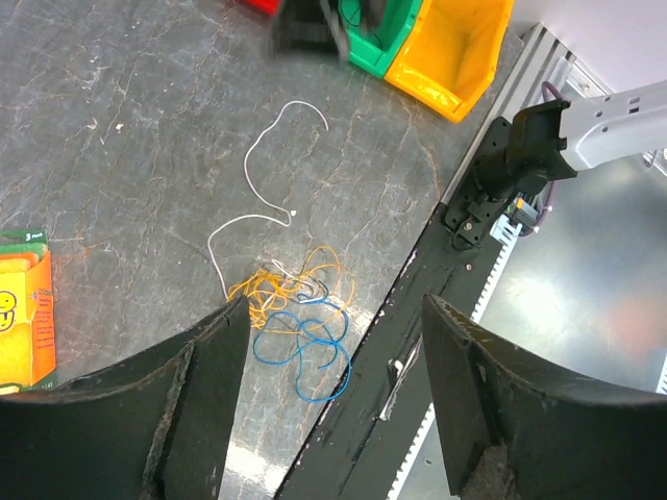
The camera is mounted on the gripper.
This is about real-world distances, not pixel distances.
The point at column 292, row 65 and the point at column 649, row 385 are 70.7 cm apart.
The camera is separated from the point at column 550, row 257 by 59.8 cm.
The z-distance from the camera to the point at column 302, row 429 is 44.4 cm.
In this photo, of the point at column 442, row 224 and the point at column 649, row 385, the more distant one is the point at column 649, row 385.
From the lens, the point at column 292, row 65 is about 50.3 cm away.
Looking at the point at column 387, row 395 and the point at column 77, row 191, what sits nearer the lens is the point at column 77, row 191.
